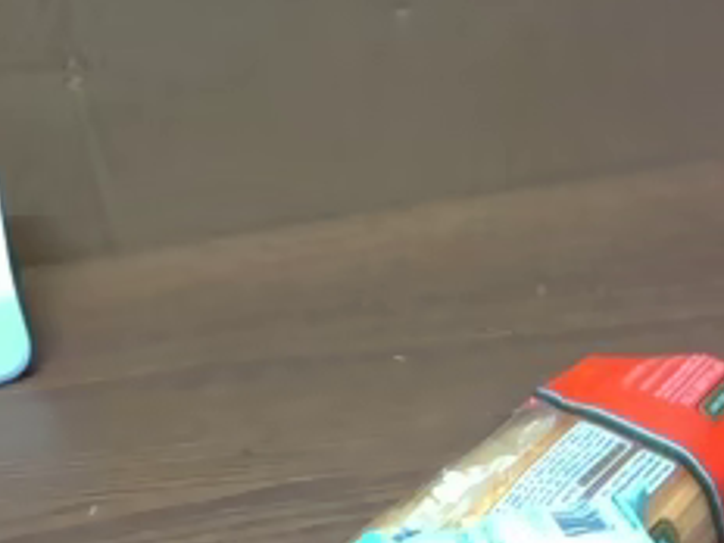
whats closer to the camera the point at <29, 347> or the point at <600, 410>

The point at <600, 410> is closest.

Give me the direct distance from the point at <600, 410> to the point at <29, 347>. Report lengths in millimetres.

About 290 mm, straight-line.

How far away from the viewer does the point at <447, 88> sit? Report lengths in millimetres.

I'd estimate 612 mm.

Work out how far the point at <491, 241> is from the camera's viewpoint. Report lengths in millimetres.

577 mm or so.

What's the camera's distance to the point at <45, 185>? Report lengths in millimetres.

633 mm from the camera.

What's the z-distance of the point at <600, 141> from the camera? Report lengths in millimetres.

Around 630 mm.

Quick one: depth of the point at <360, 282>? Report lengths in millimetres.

Roughly 558 mm from the viewpoint.

